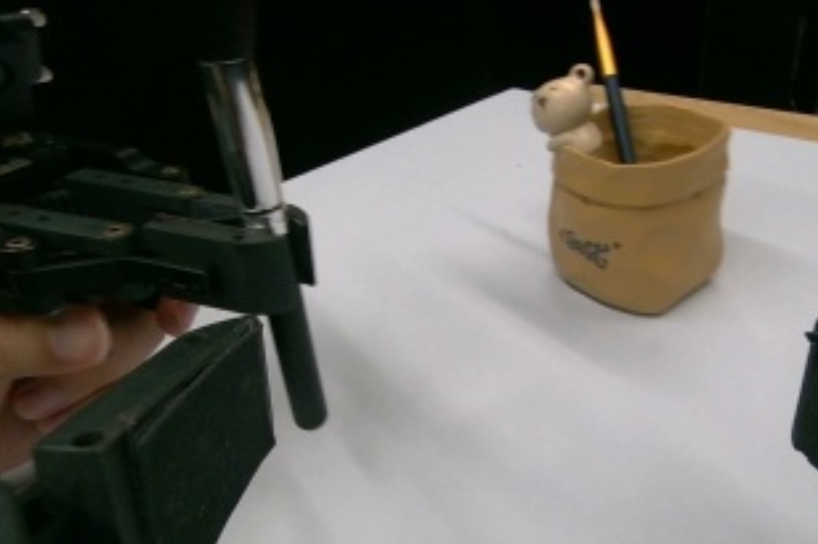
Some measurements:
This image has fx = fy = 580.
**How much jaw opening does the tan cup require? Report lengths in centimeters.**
7.6cm

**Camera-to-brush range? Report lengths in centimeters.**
27.5cm

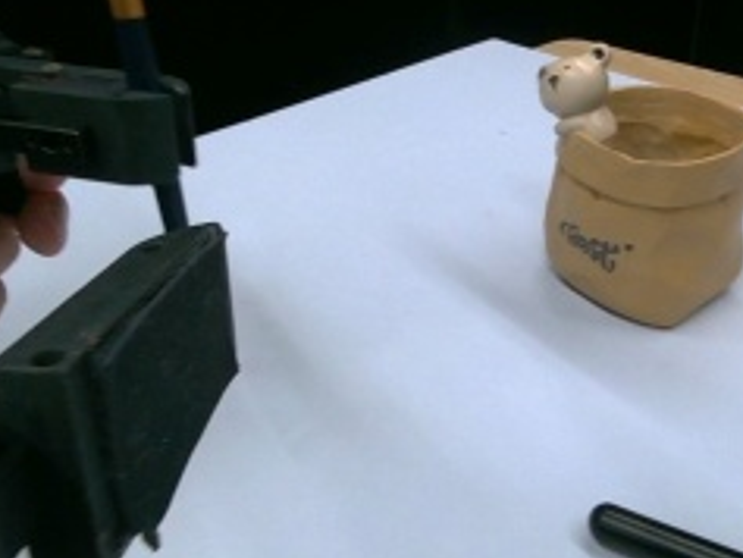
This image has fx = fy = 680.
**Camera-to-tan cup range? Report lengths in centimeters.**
24.7cm

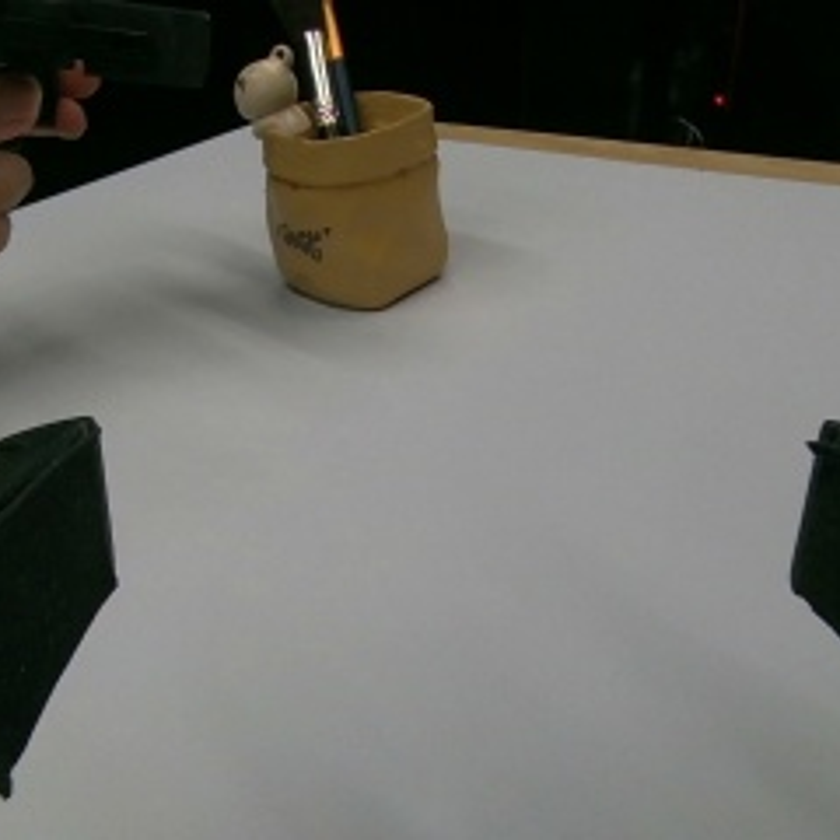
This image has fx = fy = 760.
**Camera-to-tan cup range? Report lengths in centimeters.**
31.7cm

